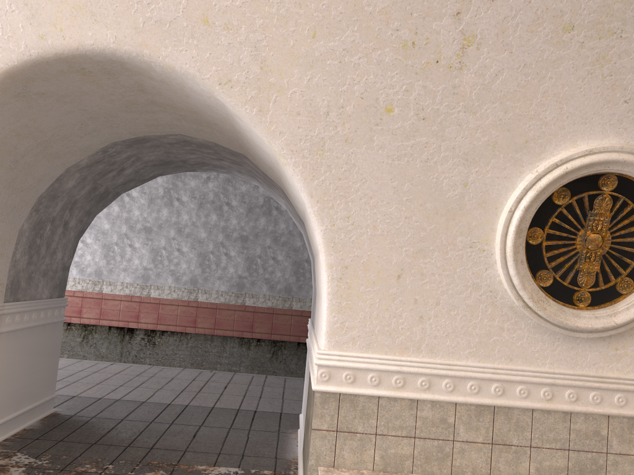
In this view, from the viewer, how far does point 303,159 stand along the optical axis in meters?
3.34

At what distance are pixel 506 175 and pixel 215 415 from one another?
450 cm

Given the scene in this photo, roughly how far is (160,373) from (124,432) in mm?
3086

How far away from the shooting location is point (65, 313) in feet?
37.7

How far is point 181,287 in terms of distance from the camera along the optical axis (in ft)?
38.0

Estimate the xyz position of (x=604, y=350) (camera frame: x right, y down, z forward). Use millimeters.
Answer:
(1874, 736, 3577)

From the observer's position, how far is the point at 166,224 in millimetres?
11361

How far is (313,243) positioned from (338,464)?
160cm

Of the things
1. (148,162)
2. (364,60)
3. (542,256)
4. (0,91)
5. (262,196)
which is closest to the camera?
(364,60)

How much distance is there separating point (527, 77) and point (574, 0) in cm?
44

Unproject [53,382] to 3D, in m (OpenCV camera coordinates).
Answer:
(-2.82, 1.55, 5.88)

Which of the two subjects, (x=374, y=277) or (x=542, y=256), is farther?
(x=542, y=256)

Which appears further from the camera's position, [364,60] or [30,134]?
[30,134]

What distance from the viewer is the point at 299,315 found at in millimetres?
11644

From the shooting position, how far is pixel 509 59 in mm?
3045

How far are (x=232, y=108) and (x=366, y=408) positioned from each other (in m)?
2.05

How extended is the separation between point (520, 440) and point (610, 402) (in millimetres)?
643

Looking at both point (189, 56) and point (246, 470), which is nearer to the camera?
point (189, 56)

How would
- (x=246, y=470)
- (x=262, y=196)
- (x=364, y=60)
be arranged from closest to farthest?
(x=364, y=60) < (x=246, y=470) < (x=262, y=196)

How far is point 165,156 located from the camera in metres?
5.73

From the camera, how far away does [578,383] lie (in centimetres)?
355

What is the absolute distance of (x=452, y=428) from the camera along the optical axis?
11.5 ft

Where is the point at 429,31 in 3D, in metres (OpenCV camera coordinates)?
(0.61, -1.11, 2.97)
